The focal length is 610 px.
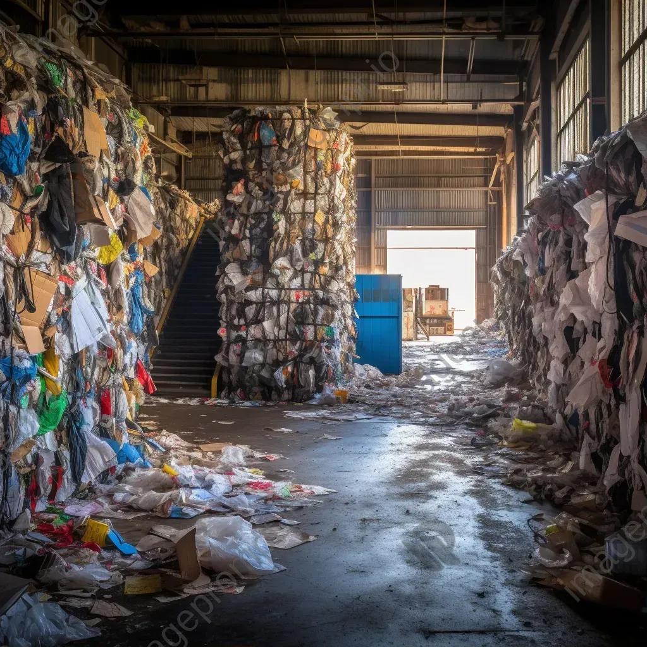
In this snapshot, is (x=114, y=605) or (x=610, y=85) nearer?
(x=114, y=605)

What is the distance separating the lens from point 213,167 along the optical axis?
748 inches

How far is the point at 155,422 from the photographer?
22.2 feet

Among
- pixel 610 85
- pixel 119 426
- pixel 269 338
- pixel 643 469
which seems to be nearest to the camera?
pixel 643 469

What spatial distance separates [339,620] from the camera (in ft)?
7.99

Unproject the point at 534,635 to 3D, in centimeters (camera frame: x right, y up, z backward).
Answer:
(80, -118, -231)

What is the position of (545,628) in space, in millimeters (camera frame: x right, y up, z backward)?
(860, -1182, -2362)

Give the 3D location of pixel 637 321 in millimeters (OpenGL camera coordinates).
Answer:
(1714, 10, -3323)

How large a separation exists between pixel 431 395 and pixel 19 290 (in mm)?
6207

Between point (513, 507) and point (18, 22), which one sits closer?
point (513, 507)

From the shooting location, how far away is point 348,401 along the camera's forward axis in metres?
8.18

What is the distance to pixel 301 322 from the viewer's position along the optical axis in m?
8.35

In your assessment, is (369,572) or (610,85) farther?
(610,85)

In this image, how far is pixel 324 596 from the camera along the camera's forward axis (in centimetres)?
265

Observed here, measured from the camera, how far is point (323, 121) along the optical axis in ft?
28.2

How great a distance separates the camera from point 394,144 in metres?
17.5

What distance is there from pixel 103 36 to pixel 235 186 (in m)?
4.37

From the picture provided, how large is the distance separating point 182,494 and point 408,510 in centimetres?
145

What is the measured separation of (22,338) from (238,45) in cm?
1096

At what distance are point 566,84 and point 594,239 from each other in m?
6.24

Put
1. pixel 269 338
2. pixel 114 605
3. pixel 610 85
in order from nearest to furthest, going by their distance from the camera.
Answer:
1. pixel 114 605
2. pixel 610 85
3. pixel 269 338

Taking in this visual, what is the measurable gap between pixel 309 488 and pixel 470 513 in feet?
3.69

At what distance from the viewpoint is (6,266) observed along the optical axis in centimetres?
343
